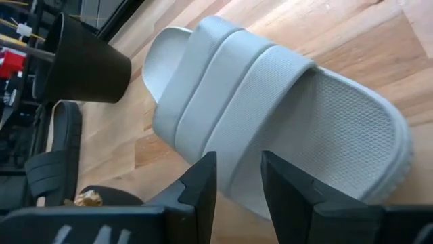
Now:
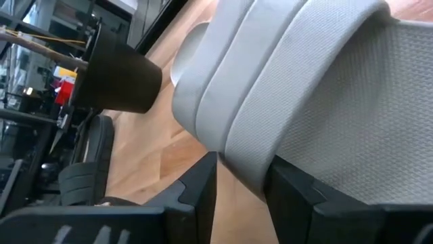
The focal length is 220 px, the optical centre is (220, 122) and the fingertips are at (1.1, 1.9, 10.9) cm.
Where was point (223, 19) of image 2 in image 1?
[195, 52]
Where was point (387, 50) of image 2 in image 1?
[315, 90]
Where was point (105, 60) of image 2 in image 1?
[74, 53]
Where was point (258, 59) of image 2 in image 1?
[223, 97]
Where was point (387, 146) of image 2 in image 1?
[316, 152]
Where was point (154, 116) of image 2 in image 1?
[126, 108]
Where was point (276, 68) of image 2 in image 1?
[237, 106]
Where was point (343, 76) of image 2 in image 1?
[286, 109]
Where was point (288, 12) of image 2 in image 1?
[245, 65]
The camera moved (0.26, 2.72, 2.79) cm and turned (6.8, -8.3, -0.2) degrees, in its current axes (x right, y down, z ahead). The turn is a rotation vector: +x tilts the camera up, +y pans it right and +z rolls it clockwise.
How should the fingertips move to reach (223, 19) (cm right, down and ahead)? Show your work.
Same point in image 1: (195, 52)
Lens distortion: small
With the camera's turn undone = (195, 52) rotated by (-6.8, 8.3, 0.2) degrees = (227, 80)
Disparity in y = 80 − 19 = 61 px
Pixels from centre = 80 − 122 = -42 px
Depth = (focal length × move down − pixels from centre × move ahead) ÷ disparity = (220 × 2.72 − (-42) × 2.79) ÷ 61 = (598.4 − (-117.18)) ÷ 61 = 715.58 ÷ 61 = 11.7 cm
Right of the camera = (x − centre x) × depth ÷ focal length = (223 − 220) × 11.7 ÷ 220 = 0.2 cm
Down from the camera = (y − centre y) × depth ÷ focal length = (19 − 122) × 11.7 ÷ 220 = -5.5 cm
From the fingertips = (right, down, depth) − fingertips = (0.2, -5.5, 11.7) − (1.1, 1.9, 10.9) = (-0.9, -7.4, 0.8) cm
Is that point where the fingertips would close? no
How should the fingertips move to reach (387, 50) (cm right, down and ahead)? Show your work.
Same point in image 1: (315, 90)
Lens distortion: small
With the camera's turn undone = (315, 90) rotated by (-6.8, 8.3, 0.2) degrees = (354, 115)
Disparity in y = 115 − 50 = 65 px
Pixels from centre = 115 − 122 = -7 px
Depth = (focal length × move down − pixels from centre × move ahead) ÷ disparity = (220 × 2.72 − (-7) × 2.79) ÷ 65 = (598.4 − (-19.53)) ÷ 65 = 617.93 ÷ 65 = 9.5 cm
Right of the camera = (x − centre x) × depth ÷ focal length = (387 − 220) × 9.5 ÷ 220 = 7.2 cm
Down from the camera = (y − centre y) × depth ÷ focal length = (50 − 122) × 9.5 ÷ 220 = -3.1 cm
From the fingertips = (right, down, depth) − fingertips = (7.2, -3.1, 9.5) − (1.1, 1.9, 10.9) = (6.1, -5.0, -1.4) cm
Is that point where the fingertips would close? no
